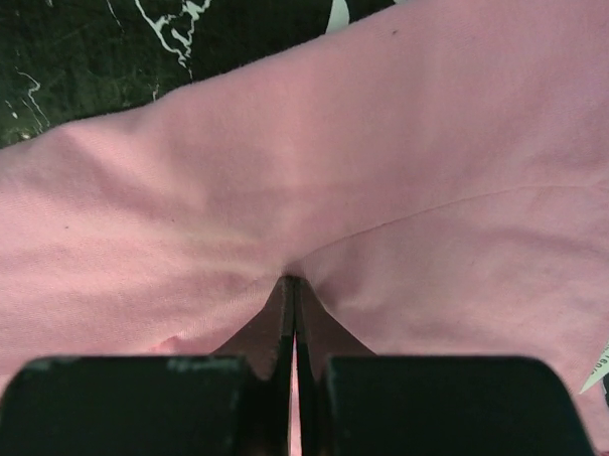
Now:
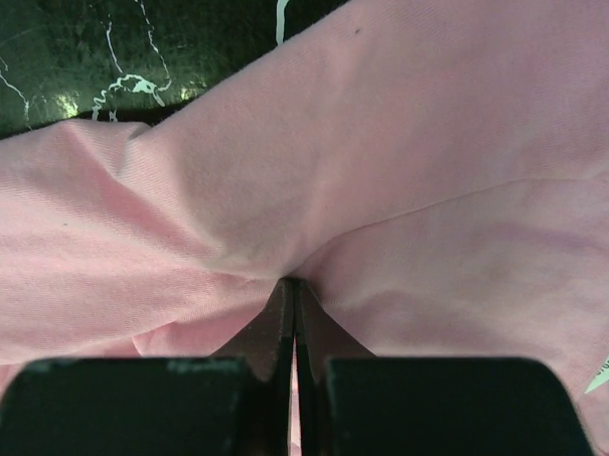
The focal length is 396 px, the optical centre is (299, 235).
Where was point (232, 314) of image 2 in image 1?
hidden
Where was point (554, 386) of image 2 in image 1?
on the gripper
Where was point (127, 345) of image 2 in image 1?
hidden
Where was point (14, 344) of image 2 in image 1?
hidden
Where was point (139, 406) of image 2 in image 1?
on the gripper
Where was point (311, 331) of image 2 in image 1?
on the gripper
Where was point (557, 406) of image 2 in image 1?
on the gripper
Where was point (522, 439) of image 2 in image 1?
on the gripper
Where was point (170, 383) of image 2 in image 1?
on the gripper
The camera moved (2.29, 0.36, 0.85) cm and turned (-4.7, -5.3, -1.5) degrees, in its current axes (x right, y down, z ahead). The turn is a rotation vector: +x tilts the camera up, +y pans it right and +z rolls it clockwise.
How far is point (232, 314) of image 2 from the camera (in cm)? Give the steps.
Match in image 1: hidden, so can't triangulate
Depth by eye: about 14.9 cm
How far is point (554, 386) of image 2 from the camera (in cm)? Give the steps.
Match in image 1: it moves with the camera, so can't triangulate
Depth by eye: about 3.3 cm
